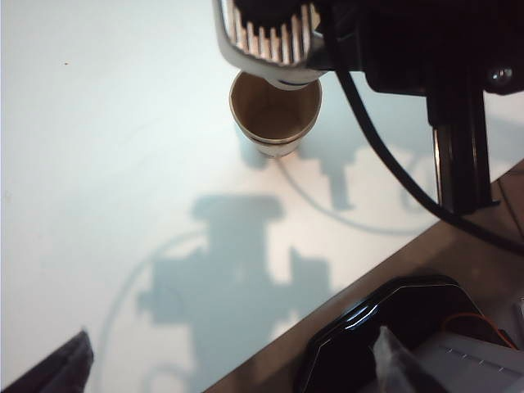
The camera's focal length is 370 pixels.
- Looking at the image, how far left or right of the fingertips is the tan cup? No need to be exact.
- Estimate: 11 mm right.
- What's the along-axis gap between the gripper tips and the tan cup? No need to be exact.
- 322 mm in the pointing direction.
